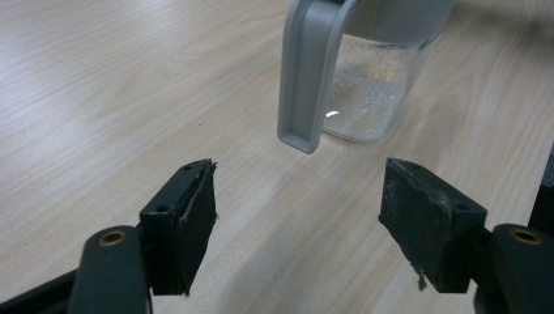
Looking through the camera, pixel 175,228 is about 6.6 cm away.
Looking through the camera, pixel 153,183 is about 16.2 cm away.
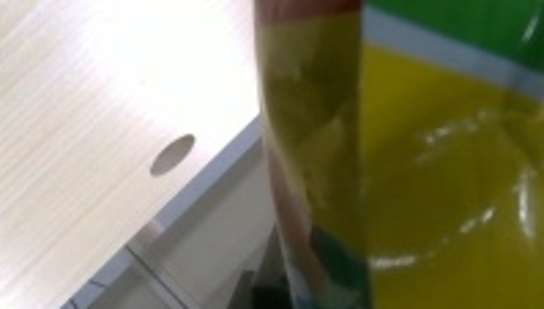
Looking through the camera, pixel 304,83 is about 6.5 cm away.
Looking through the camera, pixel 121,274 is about 219.0 cm away.
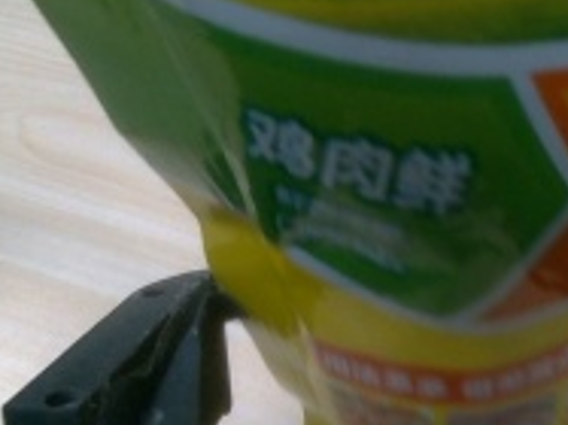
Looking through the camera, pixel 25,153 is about 28.1 cm away.
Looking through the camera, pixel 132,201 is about 25.2 cm away.
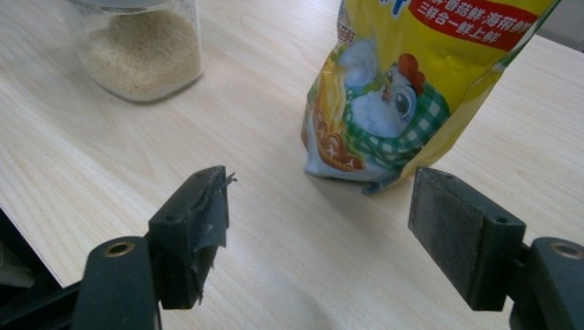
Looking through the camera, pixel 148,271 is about 5.7 cm away.
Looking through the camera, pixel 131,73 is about 20.0 cm away.
